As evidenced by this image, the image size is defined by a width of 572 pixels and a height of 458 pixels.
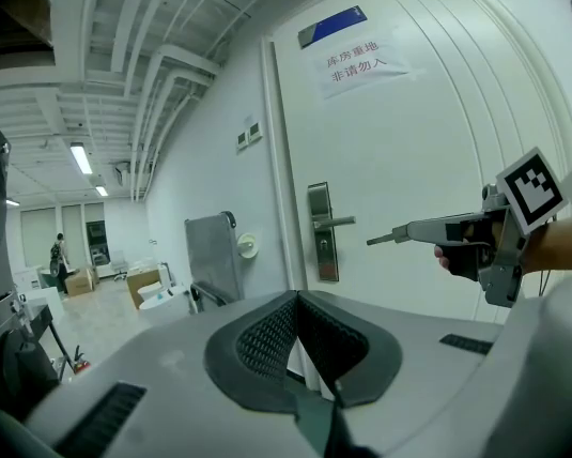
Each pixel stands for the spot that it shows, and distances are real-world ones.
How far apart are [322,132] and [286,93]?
0.852 ft

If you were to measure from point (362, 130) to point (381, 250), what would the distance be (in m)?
0.359

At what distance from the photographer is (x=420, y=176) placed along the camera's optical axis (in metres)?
0.325

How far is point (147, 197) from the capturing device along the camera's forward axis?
3.604 metres

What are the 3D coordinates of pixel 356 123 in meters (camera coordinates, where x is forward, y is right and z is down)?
(0.395, 0.210, -0.311)

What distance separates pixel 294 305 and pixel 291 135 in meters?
0.596

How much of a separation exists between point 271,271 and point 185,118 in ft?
5.824

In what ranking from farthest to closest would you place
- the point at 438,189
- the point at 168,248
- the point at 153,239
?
the point at 153,239 > the point at 168,248 > the point at 438,189

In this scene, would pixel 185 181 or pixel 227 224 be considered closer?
pixel 227 224

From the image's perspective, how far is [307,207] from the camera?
555 millimetres

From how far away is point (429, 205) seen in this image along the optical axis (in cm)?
32.6

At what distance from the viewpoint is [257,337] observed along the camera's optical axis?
0.071 metres

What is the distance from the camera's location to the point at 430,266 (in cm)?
34.5

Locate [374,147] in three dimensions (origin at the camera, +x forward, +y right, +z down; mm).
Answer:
(381, 250, -227)

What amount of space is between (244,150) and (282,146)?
0.291 m

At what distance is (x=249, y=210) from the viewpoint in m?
0.819

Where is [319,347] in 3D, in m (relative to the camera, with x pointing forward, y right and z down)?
(0.086, 0.019, 0.071)

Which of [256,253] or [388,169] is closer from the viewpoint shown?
[388,169]

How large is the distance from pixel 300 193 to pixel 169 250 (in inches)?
102.93

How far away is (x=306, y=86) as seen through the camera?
459 millimetres

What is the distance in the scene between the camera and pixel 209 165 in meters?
1.054

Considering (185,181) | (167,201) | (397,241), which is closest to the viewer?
(397,241)

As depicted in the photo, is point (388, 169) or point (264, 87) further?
point (264, 87)
